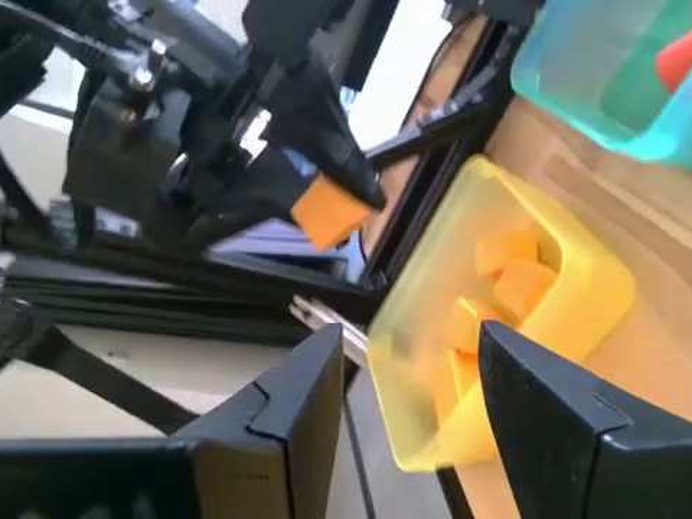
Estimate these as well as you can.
If the two objects switched spots, which would shift left in the camera's view, the orange block at pixel (x=327, y=211) or the orange cube at pixel (x=503, y=245)? Answer: the orange cube
If the orange block at pixel (x=327, y=211) and the orange cube at pixel (x=503, y=245) traded places, would the orange cube at pixel (x=503, y=245) end up to the right or left of the orange block at pixel (x=327, y=211)? Answer: left
